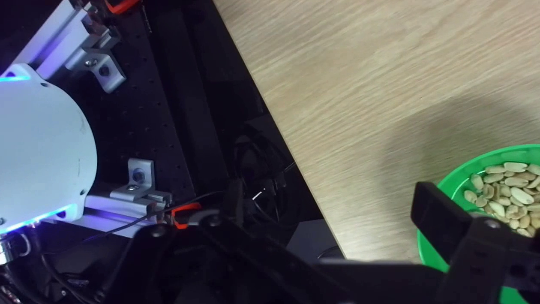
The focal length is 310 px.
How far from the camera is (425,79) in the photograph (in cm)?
29.9

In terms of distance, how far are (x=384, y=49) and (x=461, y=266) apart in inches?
10.31

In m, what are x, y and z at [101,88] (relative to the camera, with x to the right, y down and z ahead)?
(-0.197, -0.075, 0.370)

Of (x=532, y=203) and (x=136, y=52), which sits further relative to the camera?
(x=136, y=52)

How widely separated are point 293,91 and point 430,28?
5.56 inches

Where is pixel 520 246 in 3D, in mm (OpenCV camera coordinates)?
(89, 33, 111)

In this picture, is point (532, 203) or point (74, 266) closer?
point (532, 203)

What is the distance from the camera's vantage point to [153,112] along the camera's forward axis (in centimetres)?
35.5

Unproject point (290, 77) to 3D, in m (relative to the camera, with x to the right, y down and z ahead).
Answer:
(0.022, -0.080, 0.339)

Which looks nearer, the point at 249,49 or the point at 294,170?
the point at 249,49

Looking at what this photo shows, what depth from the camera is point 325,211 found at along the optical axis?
0.361 m

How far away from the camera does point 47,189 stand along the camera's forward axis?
300mm

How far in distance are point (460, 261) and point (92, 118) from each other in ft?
1.334

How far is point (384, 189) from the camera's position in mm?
334

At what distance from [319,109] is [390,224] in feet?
0.477

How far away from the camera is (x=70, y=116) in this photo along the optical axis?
1.054ft

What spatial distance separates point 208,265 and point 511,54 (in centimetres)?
30.9

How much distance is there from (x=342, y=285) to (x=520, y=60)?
0.986ft

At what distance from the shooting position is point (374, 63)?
1.017ft

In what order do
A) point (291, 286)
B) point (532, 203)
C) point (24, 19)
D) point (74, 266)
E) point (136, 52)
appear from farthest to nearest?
point (74, 266) > point (24, 19) > point (136, 52) > point (532, 203) > point (291, 286)

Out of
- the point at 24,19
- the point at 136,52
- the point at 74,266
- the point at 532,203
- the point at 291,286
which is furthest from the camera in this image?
the point at 74,266

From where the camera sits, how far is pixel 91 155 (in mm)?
336

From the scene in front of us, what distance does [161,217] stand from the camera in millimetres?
360
